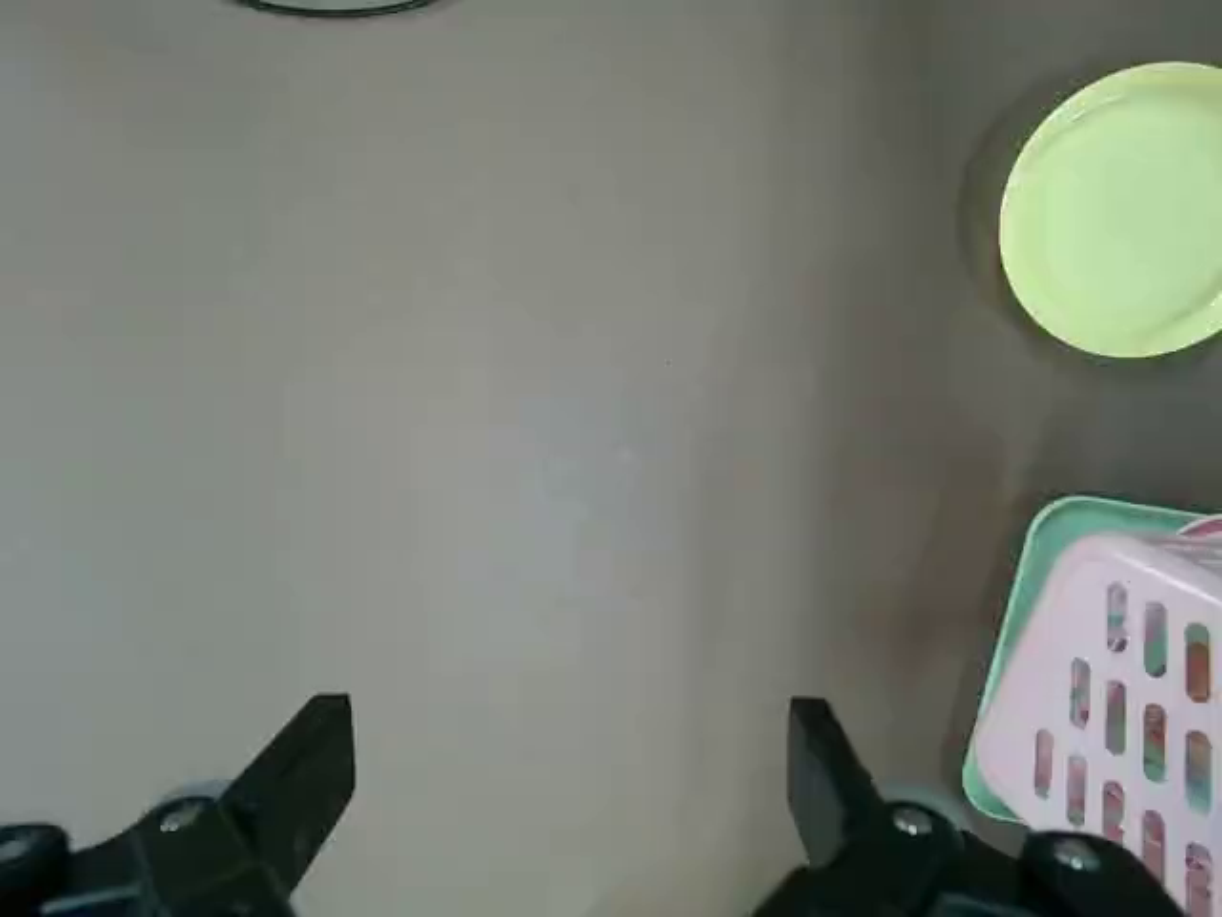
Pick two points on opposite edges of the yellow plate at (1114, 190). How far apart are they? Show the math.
Real size ≈ 18.2 cm
Opposite edges: (1111, 75), (1111, 356)
Size in pixels = 356 − 75 = 281 px
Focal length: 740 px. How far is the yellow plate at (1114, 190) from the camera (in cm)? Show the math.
Distance from the camera = focal length × real size / size in pixels = 740 × 18.2 / 281 = 47.9 cm
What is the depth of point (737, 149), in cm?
52.2
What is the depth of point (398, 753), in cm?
64.2
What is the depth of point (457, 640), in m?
0.615
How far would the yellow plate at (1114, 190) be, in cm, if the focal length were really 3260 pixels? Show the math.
Distance from the camera = focal length × real size / size in pixels = 3260 × 18.2 / 281 = 211.1 cm
